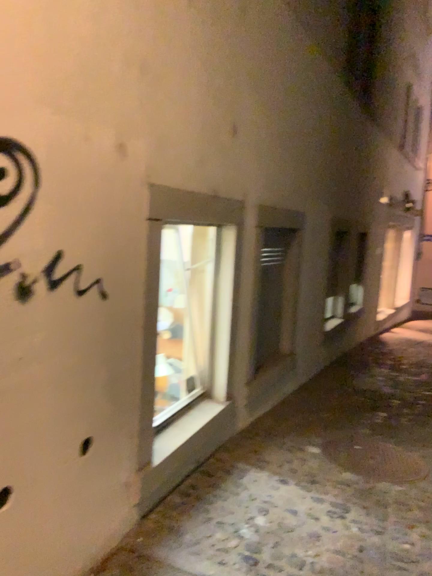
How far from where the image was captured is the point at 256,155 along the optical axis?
3.05 metres

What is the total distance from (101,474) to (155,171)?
4.06ft

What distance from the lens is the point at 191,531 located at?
2.19 meters

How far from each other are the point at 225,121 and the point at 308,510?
2083 mm

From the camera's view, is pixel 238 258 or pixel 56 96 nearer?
pixel 56 96

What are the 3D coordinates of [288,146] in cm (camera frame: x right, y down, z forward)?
(54, -100, 354)

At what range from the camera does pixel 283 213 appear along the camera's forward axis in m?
3.64

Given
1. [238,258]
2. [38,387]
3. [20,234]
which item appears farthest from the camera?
[238,258]

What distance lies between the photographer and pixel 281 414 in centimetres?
387

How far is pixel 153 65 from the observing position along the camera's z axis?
1.91 meters

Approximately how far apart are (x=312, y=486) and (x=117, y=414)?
1385 millimetres

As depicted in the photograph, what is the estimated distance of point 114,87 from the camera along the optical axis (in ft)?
5.57

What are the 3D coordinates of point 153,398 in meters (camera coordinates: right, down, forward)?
(-0.28, 0.53, 2.17)

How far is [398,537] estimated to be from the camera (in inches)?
91.5

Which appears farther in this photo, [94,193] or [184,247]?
[184,247]

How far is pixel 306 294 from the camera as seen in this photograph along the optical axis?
4438mm

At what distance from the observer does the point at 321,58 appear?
4113 mm

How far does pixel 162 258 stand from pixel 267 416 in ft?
6.89

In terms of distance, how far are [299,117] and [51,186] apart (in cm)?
270

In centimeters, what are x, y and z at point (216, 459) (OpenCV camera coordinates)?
(1, 107, 290)

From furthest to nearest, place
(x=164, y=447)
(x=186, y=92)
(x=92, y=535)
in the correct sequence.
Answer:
(x=164, y=447), (x=186, y=92), (x=92, y=535)

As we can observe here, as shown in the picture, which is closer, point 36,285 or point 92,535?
point 36,285

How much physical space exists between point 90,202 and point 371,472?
244 centimetres
